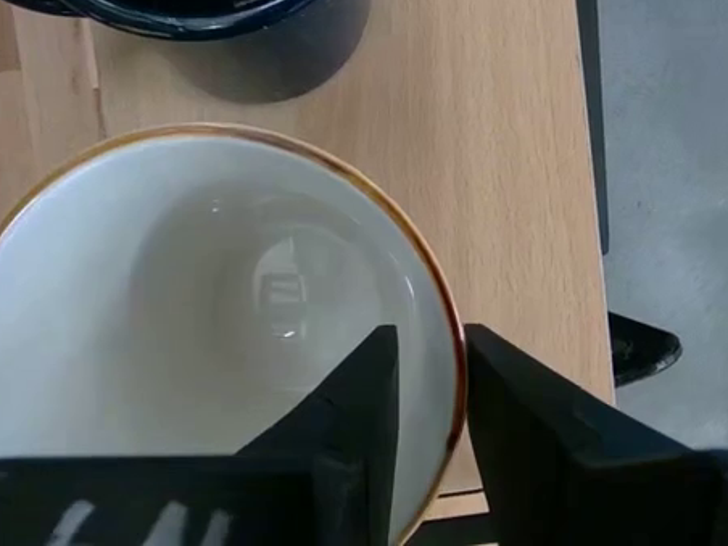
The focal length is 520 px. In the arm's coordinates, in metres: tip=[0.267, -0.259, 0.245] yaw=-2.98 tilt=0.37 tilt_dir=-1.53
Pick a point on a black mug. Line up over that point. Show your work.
Black mug: at (269, 20)
Where the gripper would land: (435, 345)
Error right in the picture ≈ -0.037 m
Error up in the picture ≈ 0.076 m
Picture right, in the arm's axes = (cos(yaw), sin(yaw)) = (cos(-2.98), sin(-2.98)) = (-0.987, -0.161)
Picture up, in the arm's axes = (-sin(yaw), cos(yaw)) = (0.161, -0.987)
Move = error right × picture right + error up × picture up = -0.037 × (-0.987, -0.161) + 0.076 × (0.161, -0.987) = (0.049, -0.069) m
New position = tip + move = (0.267, -0.259) + (0.049, -0.069) = (0.316, -0.328) m
Length of the move = √(0.049² + (-0.069)²) = 0.085 m
Lined up already (within 0.02 m)? 0.085 ≥ 0.02, so no
